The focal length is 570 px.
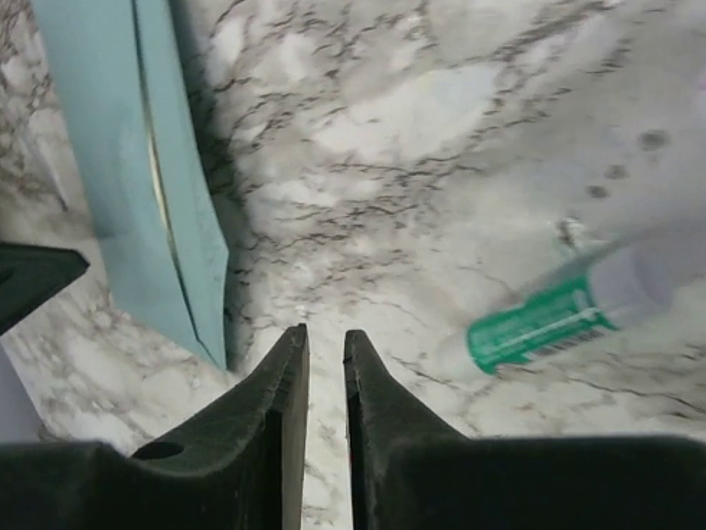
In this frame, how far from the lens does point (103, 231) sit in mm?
359

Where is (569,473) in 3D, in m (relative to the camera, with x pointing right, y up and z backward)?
(0.012, -0.012, -0.032)

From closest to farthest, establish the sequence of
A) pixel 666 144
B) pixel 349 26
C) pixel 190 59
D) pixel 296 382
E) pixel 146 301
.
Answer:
1. pixel 296 382
2. pixel 666 144
3. pixel 349 26
4. pixel 190 59
5. pixel 146 301

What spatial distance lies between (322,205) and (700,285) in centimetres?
13.3

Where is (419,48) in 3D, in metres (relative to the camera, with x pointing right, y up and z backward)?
(0.020, 0.065, -0.170)

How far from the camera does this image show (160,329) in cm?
36.5

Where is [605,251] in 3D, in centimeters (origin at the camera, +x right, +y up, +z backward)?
(7.2, 0.4, -16.0)

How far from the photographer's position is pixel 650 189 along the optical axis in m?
0.146

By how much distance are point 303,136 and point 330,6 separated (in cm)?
4.9

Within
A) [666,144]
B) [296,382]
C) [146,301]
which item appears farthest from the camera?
[146,301]

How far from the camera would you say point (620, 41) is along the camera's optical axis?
0.448ft

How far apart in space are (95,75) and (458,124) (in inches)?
8.17

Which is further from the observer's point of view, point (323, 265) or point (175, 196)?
point (175, 196)

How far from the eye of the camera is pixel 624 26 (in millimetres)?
135

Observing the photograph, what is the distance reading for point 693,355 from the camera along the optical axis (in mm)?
157

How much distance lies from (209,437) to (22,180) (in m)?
0.411

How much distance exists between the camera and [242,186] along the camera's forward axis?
0.252 meters

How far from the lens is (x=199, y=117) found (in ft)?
0.822

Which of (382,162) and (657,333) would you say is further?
(382,162)

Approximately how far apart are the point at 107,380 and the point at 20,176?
7.25 inches

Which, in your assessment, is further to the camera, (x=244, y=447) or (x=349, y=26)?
(x=349, y=26)

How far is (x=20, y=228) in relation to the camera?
18.08 inches

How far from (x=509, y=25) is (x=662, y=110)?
4.5 cm
